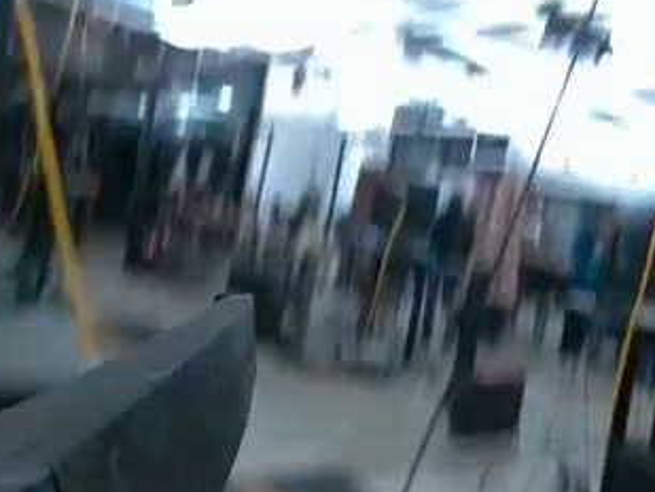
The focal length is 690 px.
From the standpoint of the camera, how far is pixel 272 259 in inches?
199.43

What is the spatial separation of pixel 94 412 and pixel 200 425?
0.065ft

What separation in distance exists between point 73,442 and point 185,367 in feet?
0.064

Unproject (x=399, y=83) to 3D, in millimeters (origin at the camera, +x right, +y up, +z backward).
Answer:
(518, 1148, -4771)

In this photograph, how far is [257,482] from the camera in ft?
10.238

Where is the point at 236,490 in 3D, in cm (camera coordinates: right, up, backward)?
(-36.2, -102.0, -302.8)

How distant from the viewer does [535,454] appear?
3.802 meters

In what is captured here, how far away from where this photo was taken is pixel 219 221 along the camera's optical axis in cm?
509.6

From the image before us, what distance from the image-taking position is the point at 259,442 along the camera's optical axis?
3565 mm

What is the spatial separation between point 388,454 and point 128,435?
12.245ft

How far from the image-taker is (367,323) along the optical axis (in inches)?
195.03

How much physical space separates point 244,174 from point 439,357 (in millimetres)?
1901

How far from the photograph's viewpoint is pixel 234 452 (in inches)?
3.99

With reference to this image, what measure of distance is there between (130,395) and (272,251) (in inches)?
196.72

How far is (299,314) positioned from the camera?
5.061 m

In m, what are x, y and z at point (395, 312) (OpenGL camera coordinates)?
(0.499, -0.471, -4.899)

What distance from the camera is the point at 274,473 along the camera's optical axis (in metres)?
3.238

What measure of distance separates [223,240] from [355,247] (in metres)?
0.947
